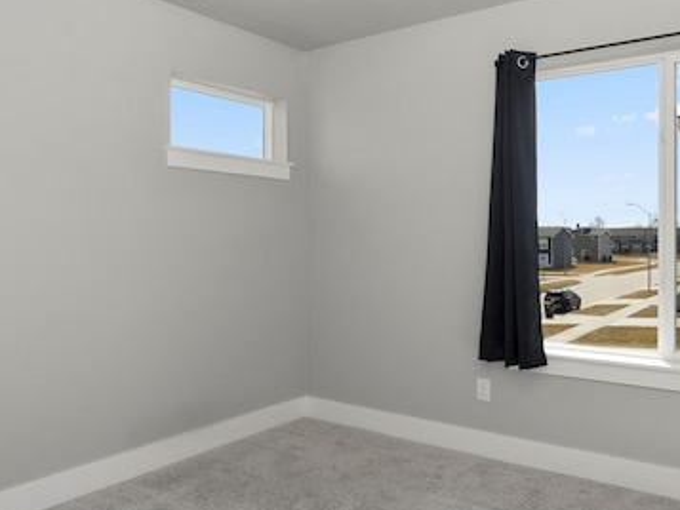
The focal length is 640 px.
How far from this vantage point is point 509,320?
3253 mm

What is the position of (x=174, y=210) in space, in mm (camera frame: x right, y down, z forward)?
(-880, -241, 3511)

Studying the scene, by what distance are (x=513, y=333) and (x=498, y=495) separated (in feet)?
2.57

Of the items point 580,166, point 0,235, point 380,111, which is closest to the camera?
point 0,235

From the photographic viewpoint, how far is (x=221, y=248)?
3.77 meters

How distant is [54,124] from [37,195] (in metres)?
0.33

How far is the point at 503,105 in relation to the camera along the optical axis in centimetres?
329

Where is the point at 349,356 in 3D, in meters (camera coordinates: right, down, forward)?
(0.07, 0.65, 4.12)

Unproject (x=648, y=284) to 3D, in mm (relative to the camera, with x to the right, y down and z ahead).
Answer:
(1534, 146, 3103)

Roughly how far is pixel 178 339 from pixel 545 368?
76.9 inches

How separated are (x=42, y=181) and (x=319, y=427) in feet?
7.06

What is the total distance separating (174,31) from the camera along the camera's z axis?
11.4 ft

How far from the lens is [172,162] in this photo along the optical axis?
3483mm

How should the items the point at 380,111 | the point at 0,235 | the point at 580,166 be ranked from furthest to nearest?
the point at 380,111 > the point at 580,166 > the point at 0,235

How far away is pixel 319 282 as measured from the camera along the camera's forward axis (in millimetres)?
4279

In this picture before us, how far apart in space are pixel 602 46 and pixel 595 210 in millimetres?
821

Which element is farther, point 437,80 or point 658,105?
point 437,80

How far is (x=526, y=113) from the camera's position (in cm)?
325

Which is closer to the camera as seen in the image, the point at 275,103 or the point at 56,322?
the point at 56,322

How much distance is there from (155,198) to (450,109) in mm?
1687

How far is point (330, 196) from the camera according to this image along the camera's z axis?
4.19 m

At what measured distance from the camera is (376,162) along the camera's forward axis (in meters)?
3.95

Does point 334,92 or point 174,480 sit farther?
point 334,92
